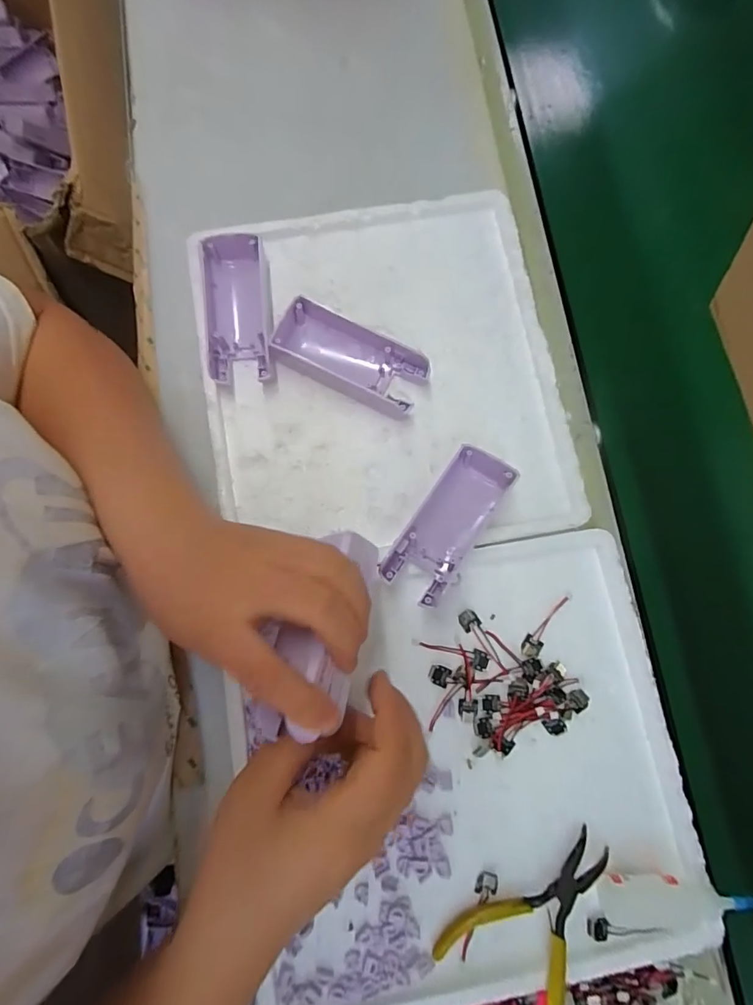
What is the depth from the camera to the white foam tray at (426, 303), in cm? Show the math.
Edge pixels: (208, 412), (553, 363)
True size across the line of sight ≈ 26.7 cm
Size in the image = √((553 − 208)² + (412 − 363)²) = 348 px
Focal length ≈ 470 px
Distance = focal length × true size / size in the image = 470 × 26.7 / 348 = 36.1 cm
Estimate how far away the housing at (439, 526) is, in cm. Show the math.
Edge pixels: (510, 466), (419, 602)
True size across the line of sight ≈ 11.1 cm
Size in the image = √((510 − 419)² + (602 − 466)²) = 164 px
Distance = focal length × true size / size in the image = 470 × 11.1 / 164 = 31.8 cm
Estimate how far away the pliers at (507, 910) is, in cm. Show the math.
Edge pixels: (608, 848), (545, 1004)
True size across the line of sight ≈ 9.8 cm
Size in the image = √((608 − 545)² + (1004 − 848)²) = 168 px
Distance = focal length × true size / size in the image = 470 × 9.8 / 168 = 27.4 cm
